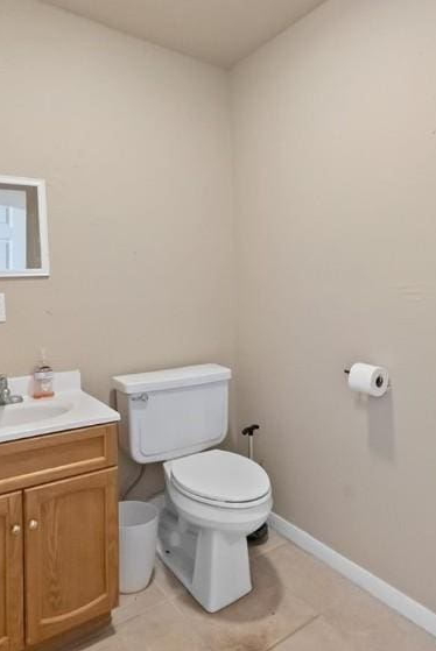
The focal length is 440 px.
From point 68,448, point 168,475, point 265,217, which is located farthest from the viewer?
point 265,217

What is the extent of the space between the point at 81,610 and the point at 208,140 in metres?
2.12

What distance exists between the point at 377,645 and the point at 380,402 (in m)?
0.81

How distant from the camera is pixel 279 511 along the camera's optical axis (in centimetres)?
223

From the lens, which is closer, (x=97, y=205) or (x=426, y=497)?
(x=426, y=497)

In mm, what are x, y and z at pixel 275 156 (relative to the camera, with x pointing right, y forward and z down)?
(285, 2077, -831)

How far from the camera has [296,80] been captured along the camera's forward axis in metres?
1.92

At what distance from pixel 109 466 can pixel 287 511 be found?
1.04 metres

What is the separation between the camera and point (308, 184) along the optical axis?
191cm

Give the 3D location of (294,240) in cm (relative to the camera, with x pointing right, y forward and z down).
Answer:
(36, 201, -40)

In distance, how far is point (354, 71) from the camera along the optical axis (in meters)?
1.66

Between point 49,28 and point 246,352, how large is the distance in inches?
68.8

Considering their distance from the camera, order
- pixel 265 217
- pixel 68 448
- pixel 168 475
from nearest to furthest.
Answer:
pixel 68 448, pixel 168 475, pixel 265 217

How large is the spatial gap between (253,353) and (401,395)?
887mm

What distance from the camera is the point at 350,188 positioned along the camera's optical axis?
1.73 metres

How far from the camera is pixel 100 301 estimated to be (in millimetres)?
2019

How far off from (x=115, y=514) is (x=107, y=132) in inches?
63.1

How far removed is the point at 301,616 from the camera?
1.67 m

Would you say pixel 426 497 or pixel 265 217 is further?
pixel 265 217

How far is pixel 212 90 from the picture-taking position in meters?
2.29

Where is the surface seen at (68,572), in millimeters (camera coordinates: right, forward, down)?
(-484, 1506, 800)

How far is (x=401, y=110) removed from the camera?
1516 mm

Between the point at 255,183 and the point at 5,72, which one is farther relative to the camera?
the point at 255,183
